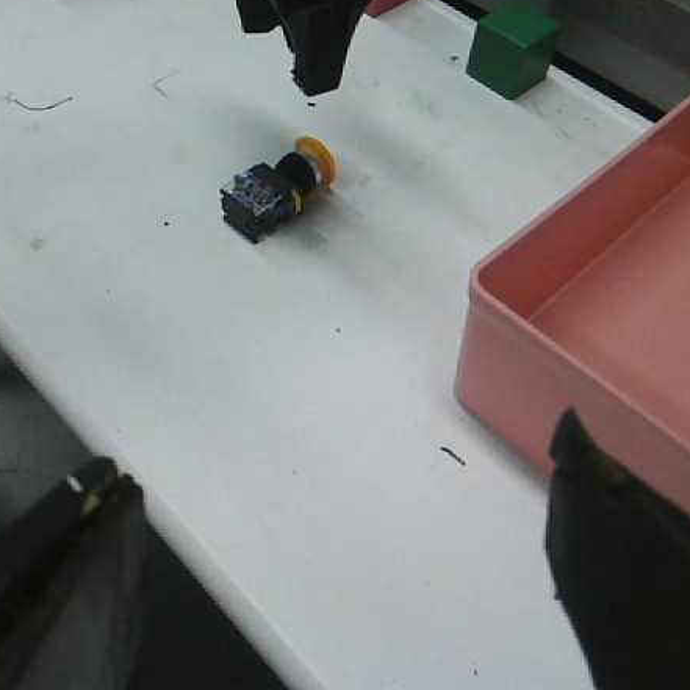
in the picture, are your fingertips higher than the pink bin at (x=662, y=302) no
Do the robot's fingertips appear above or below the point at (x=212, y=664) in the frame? above
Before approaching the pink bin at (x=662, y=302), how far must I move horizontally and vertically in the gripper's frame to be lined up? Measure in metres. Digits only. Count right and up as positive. (0.208, -0.106)
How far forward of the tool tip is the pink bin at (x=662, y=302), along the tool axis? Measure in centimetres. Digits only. 36.3
